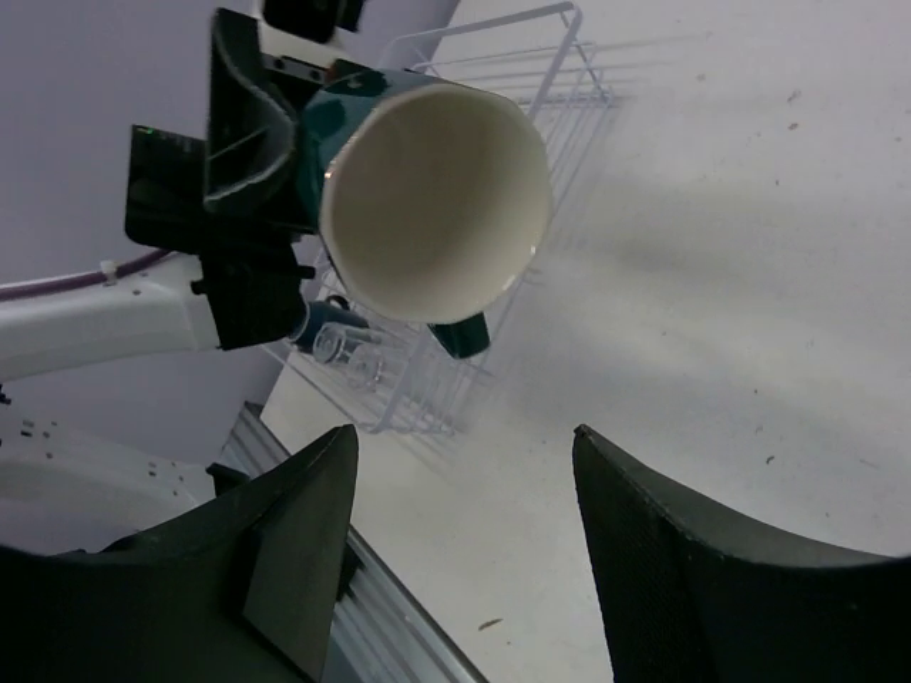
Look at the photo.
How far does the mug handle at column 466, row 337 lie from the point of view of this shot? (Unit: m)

0.238

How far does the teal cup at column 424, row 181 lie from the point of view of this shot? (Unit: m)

0.211

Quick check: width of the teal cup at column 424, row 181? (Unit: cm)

9.7

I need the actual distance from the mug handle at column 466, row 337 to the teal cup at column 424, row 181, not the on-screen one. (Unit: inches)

2.6

